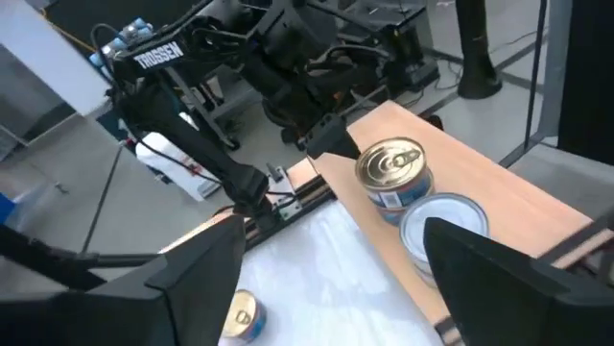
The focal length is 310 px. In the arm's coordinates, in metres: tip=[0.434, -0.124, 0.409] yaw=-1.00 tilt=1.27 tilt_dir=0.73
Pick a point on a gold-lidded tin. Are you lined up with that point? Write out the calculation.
Gold-lidded tin: at (393, 173)
Going straight down, the gripper lands: below the image
Error right in the image ≈ 0.012 m
Error up in the image ≈ 0.212 m
Image right, in the arm's axes = (cos(yaw), sin(yaw)) = (cos(-1.00), sin(-1.00)) = (0.540, -0.841)
Image up, in the arm's axes = (-sin(yaw), cos(yaw)) = (0.841, 0.540)
Move = error right × image right + error up × image up = 0.012 × (0.540, -0.841) + 0.212 × (0.841, 0.540) = (0.185, 0.104) m
Goal = tip + move = (0.434, -0.124) + (0.185, 0.104) = (0.619, -0.020) m
Distance to move = √(0.185² + 0.104²) = 0.212 m
Lined up (within 0.02 m)? 0.212 ≥ 0.02, so no
